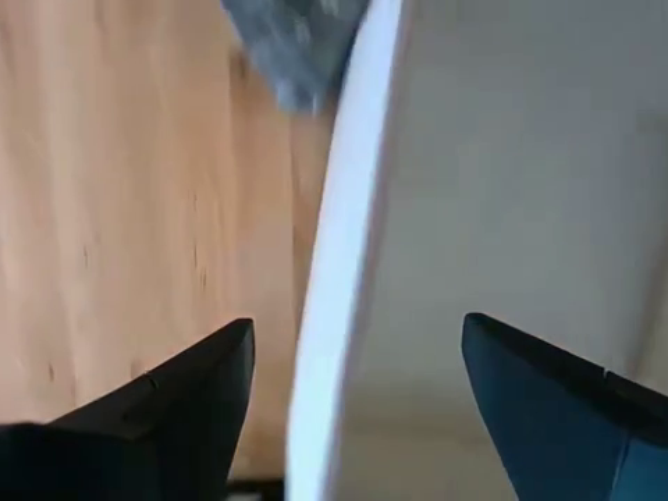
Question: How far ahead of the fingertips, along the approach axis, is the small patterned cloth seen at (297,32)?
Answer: approx. 23.1cm

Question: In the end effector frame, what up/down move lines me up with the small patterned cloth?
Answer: up: 9.2cm

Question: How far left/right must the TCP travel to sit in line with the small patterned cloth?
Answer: left: 3.0cm

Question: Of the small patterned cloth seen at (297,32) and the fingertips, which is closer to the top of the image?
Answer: the small patterned cloth seen at (297,32)

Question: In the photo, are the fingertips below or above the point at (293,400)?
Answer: above

